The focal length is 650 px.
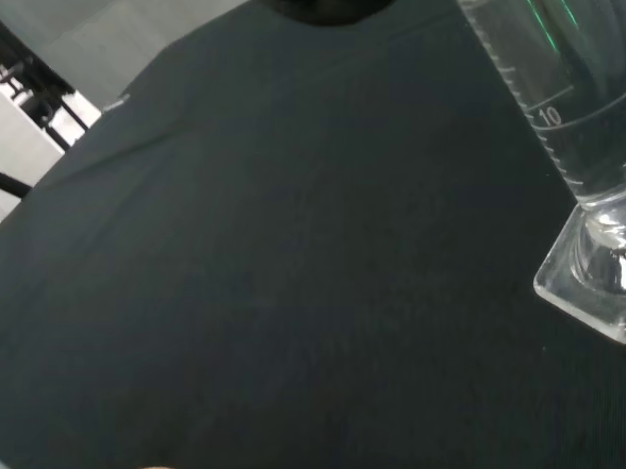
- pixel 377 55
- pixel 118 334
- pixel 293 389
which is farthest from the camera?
pixel 377 55

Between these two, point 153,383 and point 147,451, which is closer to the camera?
point 147,451

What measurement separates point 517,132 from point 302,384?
156mm

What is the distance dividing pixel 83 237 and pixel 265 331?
0.30 m

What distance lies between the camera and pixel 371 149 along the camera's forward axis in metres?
0.38

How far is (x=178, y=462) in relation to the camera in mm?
271

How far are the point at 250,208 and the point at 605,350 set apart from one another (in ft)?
0.83

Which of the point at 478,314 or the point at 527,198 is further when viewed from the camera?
the point at 527,198

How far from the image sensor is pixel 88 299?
44.4cm

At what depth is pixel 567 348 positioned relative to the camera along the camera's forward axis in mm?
206

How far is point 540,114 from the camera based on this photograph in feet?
0.54

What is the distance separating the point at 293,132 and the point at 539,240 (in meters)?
0.25

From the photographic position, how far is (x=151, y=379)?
0.33m

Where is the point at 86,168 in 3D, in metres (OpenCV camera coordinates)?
(-0.243, -0.071, 0.706)

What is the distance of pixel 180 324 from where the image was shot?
0.35 m

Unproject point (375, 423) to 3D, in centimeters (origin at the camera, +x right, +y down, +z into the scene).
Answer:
(2.2, 6.7, 22.8)

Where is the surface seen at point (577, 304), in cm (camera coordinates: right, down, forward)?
(8.6, 2.3, 21.1)

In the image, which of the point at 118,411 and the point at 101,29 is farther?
the point at 101,29

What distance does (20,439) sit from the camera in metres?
0.36

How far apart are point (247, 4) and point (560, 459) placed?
0.80m

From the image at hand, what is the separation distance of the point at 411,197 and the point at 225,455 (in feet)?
0.48

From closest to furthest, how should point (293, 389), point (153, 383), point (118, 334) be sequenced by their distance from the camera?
point (293, 389)
point (153, 383)
point (118, 334)

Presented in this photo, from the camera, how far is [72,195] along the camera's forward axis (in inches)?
25.91
